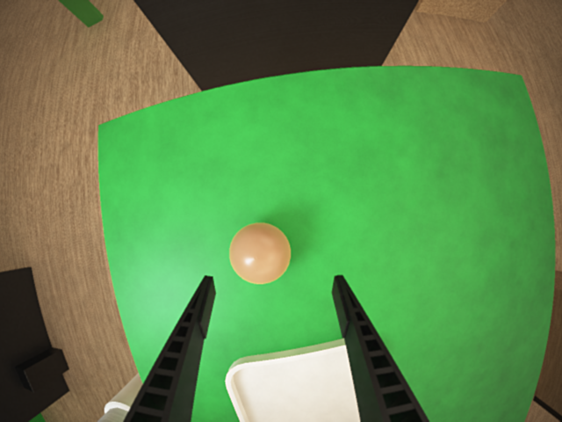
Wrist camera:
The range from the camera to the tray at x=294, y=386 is 0.27 m.
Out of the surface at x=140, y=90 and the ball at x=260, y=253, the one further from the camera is the surface at x=140, y=90.
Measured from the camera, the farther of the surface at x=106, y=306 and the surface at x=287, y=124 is the surface at x=106, y=306.
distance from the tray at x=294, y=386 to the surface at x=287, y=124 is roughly 0.30 m
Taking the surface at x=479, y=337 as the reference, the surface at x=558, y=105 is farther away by 0.71 m.
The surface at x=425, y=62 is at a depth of 1.01 m.
